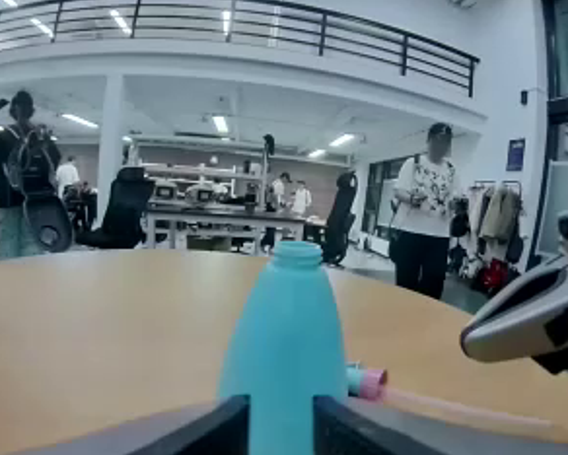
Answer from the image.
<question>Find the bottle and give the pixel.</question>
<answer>(286, 350)</answer>
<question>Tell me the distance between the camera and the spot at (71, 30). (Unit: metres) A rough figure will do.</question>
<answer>Estimated at 3.5 m.</answer>
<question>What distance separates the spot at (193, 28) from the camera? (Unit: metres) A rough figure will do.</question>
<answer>3.6 m.</answer>
